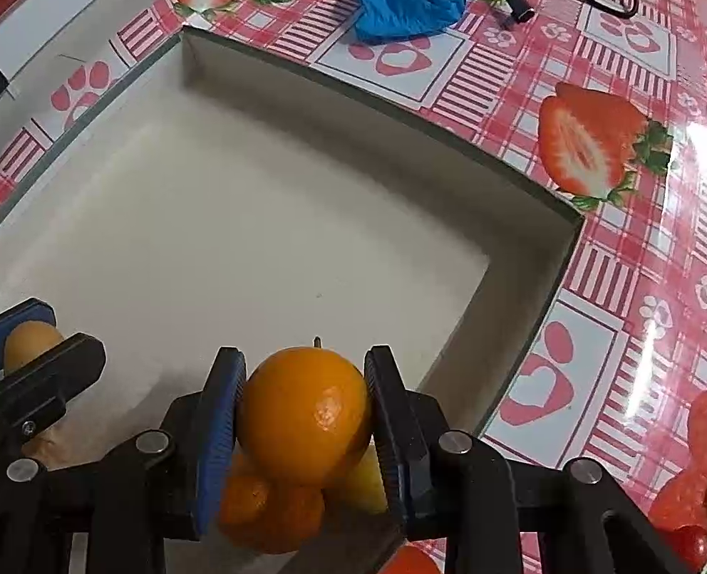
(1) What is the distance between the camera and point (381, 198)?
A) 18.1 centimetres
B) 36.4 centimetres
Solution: A
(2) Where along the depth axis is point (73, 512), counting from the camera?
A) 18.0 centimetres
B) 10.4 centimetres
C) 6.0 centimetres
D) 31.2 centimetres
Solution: C
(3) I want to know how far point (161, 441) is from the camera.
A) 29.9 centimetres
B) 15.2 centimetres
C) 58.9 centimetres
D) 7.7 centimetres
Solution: D
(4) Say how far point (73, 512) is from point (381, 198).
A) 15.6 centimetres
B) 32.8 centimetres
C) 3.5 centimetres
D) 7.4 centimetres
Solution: A
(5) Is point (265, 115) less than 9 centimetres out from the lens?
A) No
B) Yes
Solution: A
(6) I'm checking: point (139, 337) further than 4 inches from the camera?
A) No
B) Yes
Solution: B
